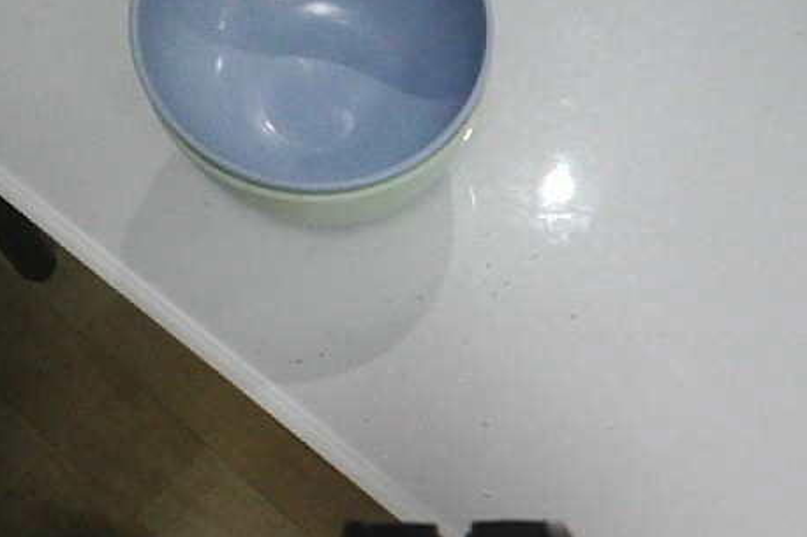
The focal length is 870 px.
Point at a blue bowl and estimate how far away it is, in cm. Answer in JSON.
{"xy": [316, 73], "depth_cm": 38.6}
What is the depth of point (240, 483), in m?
1.121
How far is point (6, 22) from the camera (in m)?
0.416
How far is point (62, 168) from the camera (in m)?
0.388
